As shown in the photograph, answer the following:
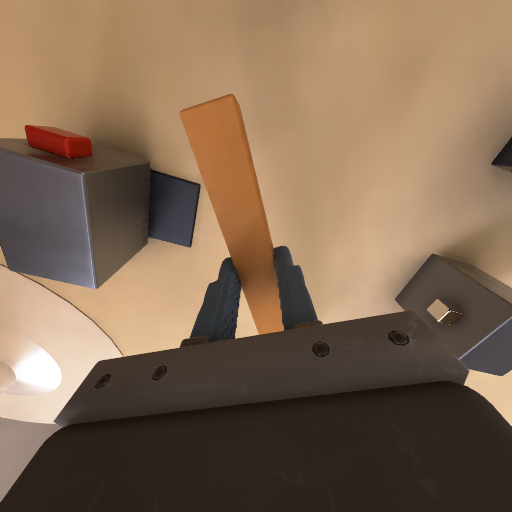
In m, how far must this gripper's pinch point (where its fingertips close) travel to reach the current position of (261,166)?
0.092

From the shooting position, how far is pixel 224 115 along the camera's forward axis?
0.316 ft

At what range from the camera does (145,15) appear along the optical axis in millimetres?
140

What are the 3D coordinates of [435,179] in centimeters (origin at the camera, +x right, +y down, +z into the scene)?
(16.6, -7.1, 18.8)

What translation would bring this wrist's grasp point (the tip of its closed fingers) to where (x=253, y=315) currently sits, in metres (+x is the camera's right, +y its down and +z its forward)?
(-0.003, 0.041, 0.005)

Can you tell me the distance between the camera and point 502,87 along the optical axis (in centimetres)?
15.5

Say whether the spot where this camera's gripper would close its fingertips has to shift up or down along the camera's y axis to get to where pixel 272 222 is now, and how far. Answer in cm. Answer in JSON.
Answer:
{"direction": "up", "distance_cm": 4.0}

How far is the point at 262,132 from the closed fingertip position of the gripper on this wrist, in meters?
0.111

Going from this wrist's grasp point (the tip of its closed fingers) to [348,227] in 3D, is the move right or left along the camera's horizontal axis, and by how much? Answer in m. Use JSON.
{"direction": "right", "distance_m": 0.095}

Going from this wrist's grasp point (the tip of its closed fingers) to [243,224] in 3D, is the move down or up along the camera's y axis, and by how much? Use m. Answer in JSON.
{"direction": "up", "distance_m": 0.024}

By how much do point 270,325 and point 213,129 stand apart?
0.455 feet

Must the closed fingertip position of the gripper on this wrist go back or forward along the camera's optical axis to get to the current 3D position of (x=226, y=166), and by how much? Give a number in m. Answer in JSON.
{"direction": "back", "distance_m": 0.047}

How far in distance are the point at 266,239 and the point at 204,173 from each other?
2.03 inches

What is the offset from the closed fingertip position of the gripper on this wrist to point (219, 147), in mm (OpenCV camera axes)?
(-20, -60, -52)

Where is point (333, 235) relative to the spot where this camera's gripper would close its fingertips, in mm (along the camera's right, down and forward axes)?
(81, -27, 62)

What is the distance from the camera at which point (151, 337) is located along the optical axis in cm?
30.0

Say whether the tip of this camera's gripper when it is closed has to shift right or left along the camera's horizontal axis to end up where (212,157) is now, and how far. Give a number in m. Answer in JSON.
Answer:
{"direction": "left", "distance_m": 0.024}

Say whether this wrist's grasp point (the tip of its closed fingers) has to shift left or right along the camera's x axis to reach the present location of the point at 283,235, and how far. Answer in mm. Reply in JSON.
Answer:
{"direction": "right", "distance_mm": 28}

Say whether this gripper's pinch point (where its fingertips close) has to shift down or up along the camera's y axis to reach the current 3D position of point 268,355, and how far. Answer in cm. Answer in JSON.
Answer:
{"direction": "down", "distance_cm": 2.4}

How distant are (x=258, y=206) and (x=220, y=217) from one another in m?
0.023
